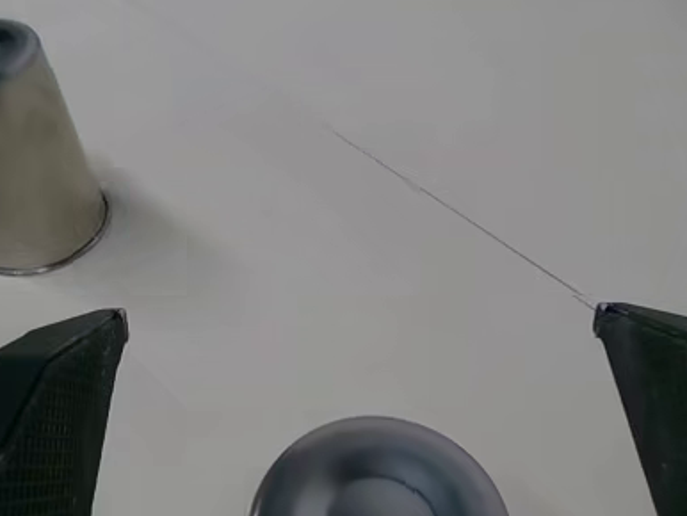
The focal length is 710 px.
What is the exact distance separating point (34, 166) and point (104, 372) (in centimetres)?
17.7

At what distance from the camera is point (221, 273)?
267mm

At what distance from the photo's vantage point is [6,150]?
233 millimetres

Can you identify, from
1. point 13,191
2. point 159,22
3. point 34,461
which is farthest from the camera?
point 159,22

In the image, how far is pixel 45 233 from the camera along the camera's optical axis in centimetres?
25.8

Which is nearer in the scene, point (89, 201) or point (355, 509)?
point (355, 509)

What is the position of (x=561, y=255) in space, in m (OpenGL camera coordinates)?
(0.083, 0.001, -0.274)

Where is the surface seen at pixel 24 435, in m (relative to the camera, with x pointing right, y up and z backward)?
(-0.030, -0.017, -0.064)

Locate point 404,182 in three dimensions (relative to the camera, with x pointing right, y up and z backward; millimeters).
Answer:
(26, 32, -303)

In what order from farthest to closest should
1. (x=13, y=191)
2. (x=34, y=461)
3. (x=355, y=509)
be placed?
(x=13, y=191) → (x=355, y=509) → (x=34, y=461)

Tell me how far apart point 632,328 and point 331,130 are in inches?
9.64

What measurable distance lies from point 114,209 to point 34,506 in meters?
0.238

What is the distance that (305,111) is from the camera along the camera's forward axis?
1.109ft

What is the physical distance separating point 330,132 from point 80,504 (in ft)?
0.867

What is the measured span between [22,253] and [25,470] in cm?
21.6

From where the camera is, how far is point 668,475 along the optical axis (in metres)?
0.085

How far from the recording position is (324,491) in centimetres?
12.6

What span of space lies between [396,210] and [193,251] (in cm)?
8.4

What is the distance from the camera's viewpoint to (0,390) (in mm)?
68

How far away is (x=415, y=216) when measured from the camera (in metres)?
0.287

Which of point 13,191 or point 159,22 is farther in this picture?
point 159,22

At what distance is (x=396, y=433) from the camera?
0.448ft

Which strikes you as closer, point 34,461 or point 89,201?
point 34,461
